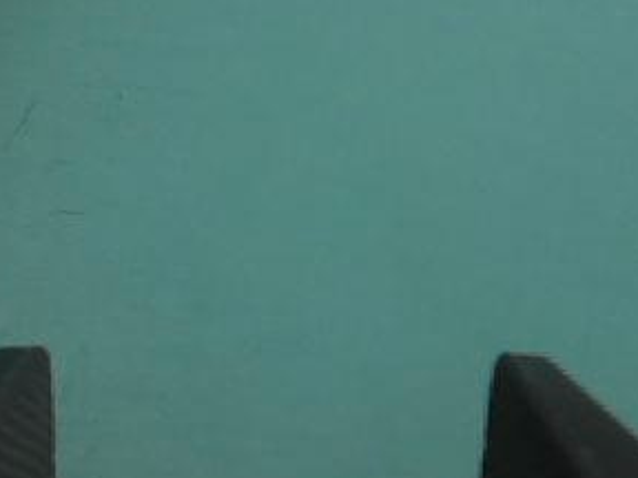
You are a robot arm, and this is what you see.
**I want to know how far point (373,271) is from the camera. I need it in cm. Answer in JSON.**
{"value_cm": 45.1}

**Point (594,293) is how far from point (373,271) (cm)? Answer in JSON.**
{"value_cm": 9.7}

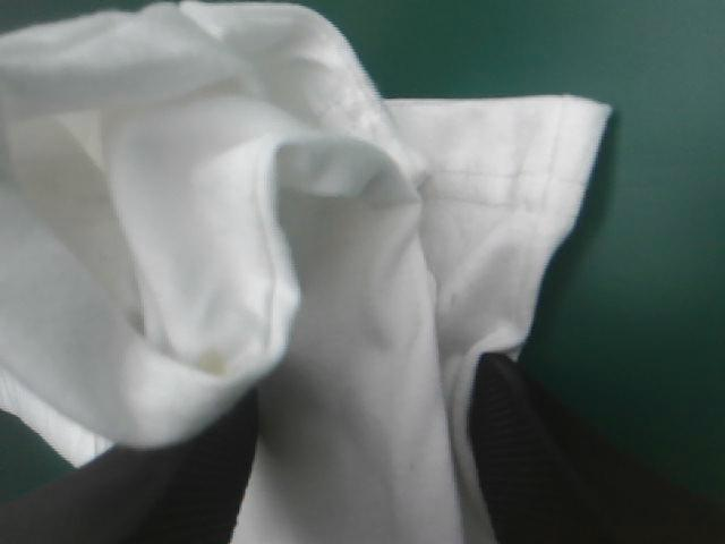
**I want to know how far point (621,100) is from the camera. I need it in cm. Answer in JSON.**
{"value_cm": 9.0}

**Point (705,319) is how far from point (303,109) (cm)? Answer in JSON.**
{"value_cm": 8.3}

